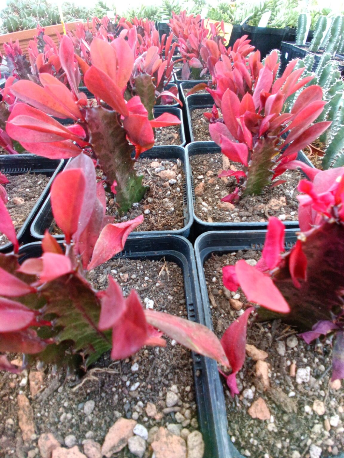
Looking at this photo, is the yellow plant tag at (221, 33) or the surface at (165, 103) farther from where the picture was taken?
yellow plant tag at (221, 33)

How far away from the viewer does the orange rock at (25, 417) sit, in cm? Digits only.
14.3

How far does the surface at (43, 167) lie from the point of view of this shot, in cm? Digits only.
27.1

How far away from the viewer does the surface at (306, 360) sit, in cm? Digits only.
15.2

Where along the depth axis is the surface at (153, 387), counting from the camera, in cm? Digits only.
14.9

